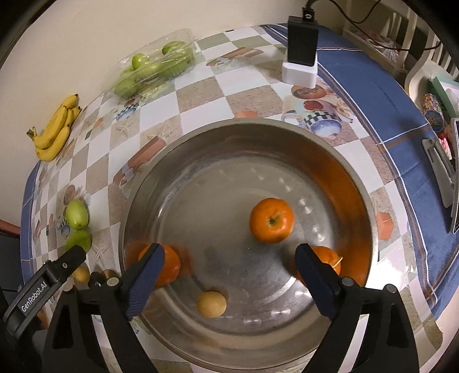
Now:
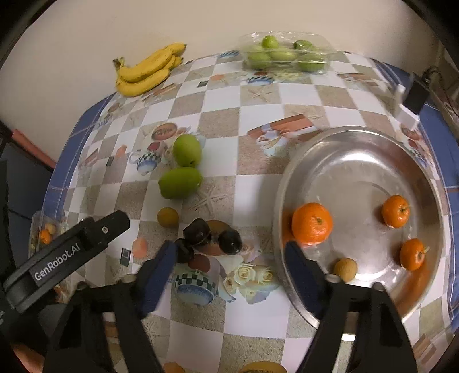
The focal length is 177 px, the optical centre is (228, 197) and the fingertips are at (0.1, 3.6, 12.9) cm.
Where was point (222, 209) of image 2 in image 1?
[108, 259]
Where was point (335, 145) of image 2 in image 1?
[178, 161]
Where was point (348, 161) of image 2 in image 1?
[200, 174]
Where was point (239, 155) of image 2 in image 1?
[110, 205]
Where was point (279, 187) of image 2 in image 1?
[120, 238]
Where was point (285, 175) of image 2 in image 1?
[122, 225]
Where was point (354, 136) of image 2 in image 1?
[196, 141]
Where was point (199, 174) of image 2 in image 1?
[89, 232]
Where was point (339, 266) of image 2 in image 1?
[201, 304]
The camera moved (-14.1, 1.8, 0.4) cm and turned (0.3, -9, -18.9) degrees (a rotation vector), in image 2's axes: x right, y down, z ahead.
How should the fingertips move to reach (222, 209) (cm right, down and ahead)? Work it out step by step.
Same point in image 1: (108, 259)
Lens distortion: too large to triangulate
Depth ≈ 20.3 cm
Right of the camera = (x - centre x) × depth / focal length = (222 - 228) × 20.3 / 177 = -0.7 cm
Down from the camera = (y - centre y) × depth / focal length = (209 - 197) × 20.3 / 177 = 1.4 cm
From the fingertips = (right, down, depth) - fingertips = (-0.7, 1.4, 20.3) - (0.1, 3.6, 12.9) = (-0.8, -2.2, 7.4) cm
Would closing now pinch that exact spot? no
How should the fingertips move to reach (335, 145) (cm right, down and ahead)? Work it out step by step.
Same point in image 1: (178, 161)
Lens distortion: too large to triangulate
Depth ≈ 17.3 cm
Right of the camera ≈ 12.6 cm
Down from the camera ≈ -6.1 cm
From the fingertips = (right, down, depth) - fingertips = (12.6, -6.1, 17.3) - (0.1, 3.6, 12.9) = (12.5, -9.7, 4.4) cm
Would closing now pinch that exact spot? no
